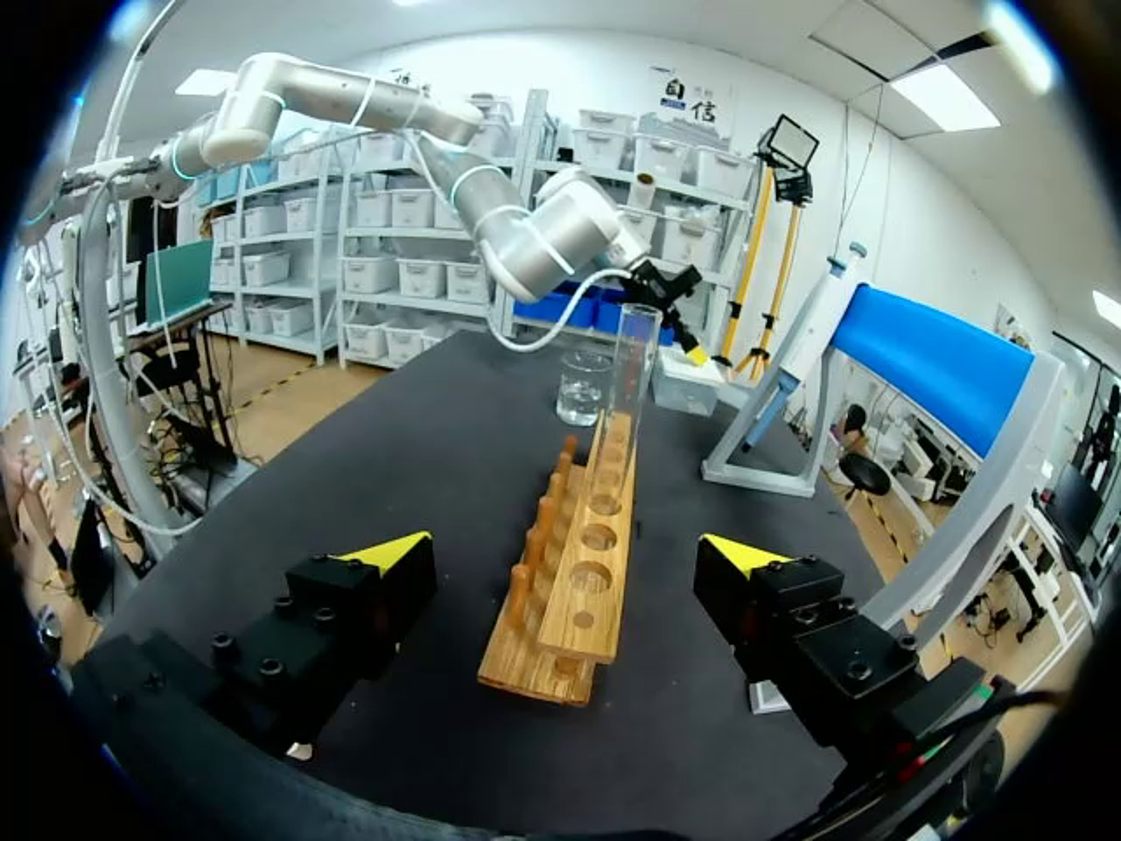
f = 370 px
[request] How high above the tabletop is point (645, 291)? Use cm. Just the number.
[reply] 17.2
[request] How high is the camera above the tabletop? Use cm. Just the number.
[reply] 23.7
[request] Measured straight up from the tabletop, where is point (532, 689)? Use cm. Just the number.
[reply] 1.5
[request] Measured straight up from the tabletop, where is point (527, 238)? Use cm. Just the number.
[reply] 22.6
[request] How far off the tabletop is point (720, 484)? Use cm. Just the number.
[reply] 0.0
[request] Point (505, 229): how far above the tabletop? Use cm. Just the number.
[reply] 23.5
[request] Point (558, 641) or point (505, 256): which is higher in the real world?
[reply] point (505, 256)
